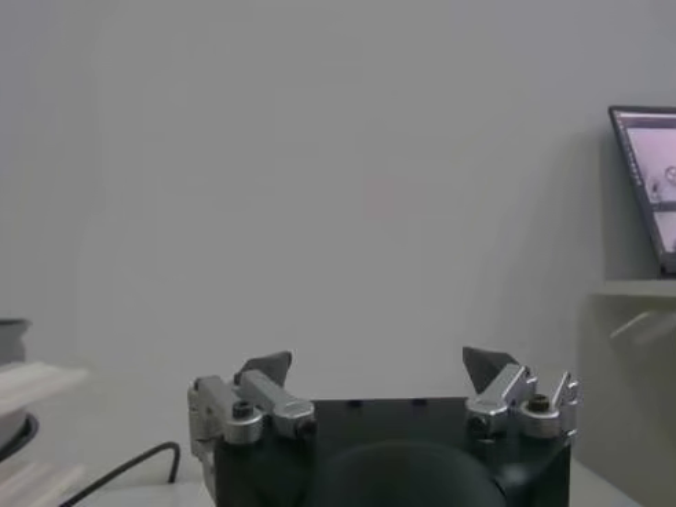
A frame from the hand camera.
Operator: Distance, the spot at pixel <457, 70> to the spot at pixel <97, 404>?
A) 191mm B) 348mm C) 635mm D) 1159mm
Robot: C
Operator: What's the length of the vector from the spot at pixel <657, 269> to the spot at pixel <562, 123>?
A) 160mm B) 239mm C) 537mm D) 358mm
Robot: B
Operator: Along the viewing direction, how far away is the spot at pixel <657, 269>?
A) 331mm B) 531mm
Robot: B
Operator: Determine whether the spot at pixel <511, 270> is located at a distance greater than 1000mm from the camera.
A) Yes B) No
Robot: B
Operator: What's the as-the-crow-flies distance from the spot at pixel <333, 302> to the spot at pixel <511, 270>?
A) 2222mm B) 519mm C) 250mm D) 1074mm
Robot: C
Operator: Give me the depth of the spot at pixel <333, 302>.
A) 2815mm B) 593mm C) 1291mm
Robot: B
